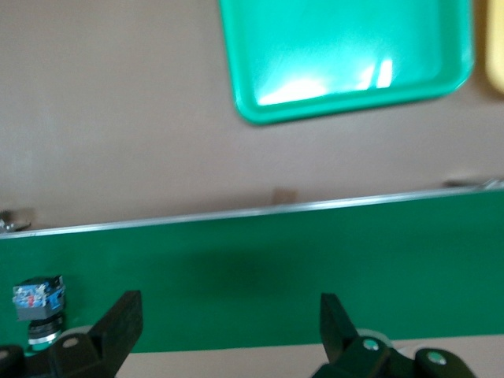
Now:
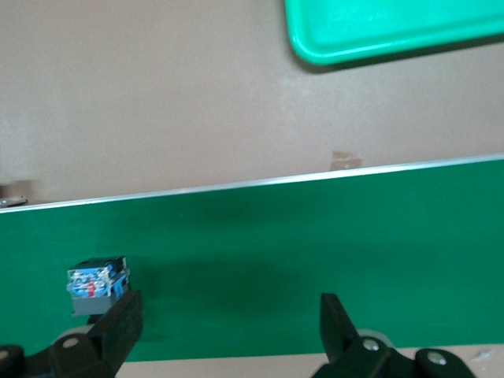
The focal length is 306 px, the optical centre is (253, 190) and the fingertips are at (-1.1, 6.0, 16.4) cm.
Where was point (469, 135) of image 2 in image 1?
[382, 175]
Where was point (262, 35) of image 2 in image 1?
[216, 98]
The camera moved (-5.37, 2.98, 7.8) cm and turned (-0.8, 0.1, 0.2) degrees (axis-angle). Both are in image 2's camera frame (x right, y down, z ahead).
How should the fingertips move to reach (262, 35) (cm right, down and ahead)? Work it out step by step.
Same point in image 1: (216, 98)
Lens distortion: small
With the camera's turn undone = (216, 98) rotated by (0.8, -0.1, -0.2) degrees = (215, 93)
Parallax in y = 93 - 35 = 58 px
Pixels from centre = 93 - 190 = -97 px
Depth = (focal length × move down - pixels from centre × move ahead) / parallax = (306 × 2.98 - (-97) × 7.8) / 58 = (911.88 - (-756.6)) / 58 = 1668.48 / 58 = 28.8 cm
Right of the camera = (x - centre x) × depth / focal length = (262 - 253) × 28.8 / 306 = 0.8 cm
Down from the camera = (y - centre y) × depth / focal length = (35 - 190) × 28.8 / 306 = -14.6 cm
Offset = (right, down, depth) - fingertips = (0.8, -14.6, 28.8) - (-1.1, 6.0, 16.4) = (1.9, -20.6, 12.4) cm
If I closed now, would that point be between the fingertips? no
